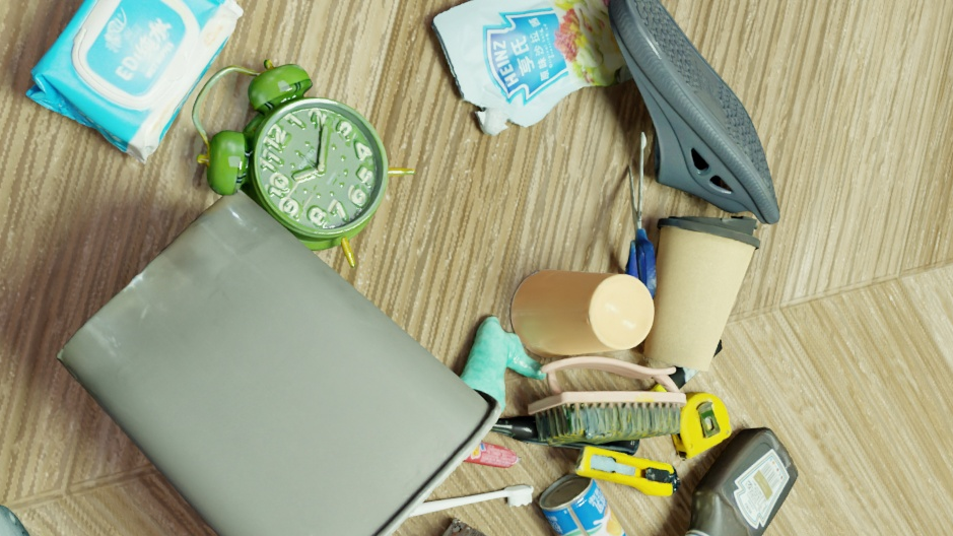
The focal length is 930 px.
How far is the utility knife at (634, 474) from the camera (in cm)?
83.4
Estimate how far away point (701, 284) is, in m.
0.794
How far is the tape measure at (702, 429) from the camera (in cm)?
88.3
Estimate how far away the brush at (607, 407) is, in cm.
80.6
